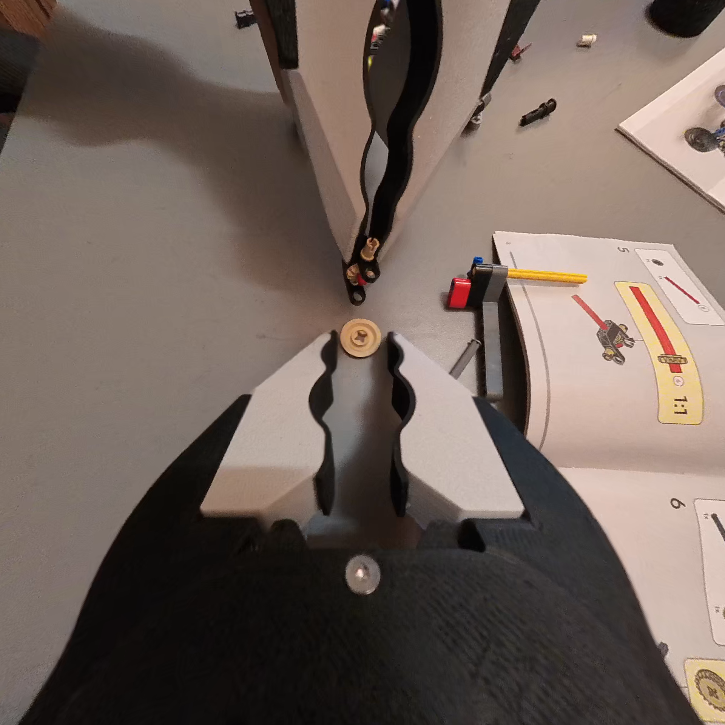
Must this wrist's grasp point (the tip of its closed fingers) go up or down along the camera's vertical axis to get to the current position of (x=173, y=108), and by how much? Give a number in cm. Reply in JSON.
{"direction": "up", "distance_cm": 14.7}

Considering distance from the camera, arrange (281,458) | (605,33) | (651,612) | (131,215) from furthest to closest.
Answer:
(605,33)
(131,215)
(651,612)
(281,458)

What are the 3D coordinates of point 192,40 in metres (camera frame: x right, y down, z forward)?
(-0.118, -0.223, 0.211)

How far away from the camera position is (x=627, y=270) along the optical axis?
0.530ft

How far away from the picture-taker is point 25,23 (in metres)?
0.487

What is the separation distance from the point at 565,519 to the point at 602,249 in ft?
0.563

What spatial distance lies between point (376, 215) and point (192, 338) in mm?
107

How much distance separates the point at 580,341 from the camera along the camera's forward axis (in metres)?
0.137

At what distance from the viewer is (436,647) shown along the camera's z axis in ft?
0.138

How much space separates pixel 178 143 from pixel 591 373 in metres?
0.259

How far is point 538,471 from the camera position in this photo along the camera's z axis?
71mm

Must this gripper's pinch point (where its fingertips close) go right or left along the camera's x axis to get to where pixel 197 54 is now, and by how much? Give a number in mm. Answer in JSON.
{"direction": "left", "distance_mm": 112}

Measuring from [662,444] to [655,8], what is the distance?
1.062 feet

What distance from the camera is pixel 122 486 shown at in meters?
0.133

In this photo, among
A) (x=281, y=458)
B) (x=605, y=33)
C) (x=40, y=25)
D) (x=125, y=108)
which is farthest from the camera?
(x=40, y=25)

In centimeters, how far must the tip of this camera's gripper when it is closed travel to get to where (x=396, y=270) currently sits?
4.4

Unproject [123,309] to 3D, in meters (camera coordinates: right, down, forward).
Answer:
(-0.123, -0.027, 0.156)

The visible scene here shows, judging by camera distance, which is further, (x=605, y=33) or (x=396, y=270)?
(x=605, y=33)

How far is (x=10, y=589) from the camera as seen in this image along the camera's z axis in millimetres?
122

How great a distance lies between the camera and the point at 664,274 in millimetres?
161

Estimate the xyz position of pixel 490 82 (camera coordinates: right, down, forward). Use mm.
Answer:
(41, -89, 97)

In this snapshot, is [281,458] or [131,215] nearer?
[281,458]

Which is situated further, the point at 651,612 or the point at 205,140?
the point at 205,140

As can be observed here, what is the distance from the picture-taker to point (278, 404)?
0.295ft

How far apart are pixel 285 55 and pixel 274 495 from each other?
0.107 metres

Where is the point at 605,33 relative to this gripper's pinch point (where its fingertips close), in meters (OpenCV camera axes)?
(0.179, -0.228, 0.072)

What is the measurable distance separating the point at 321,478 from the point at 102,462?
0.125 meters
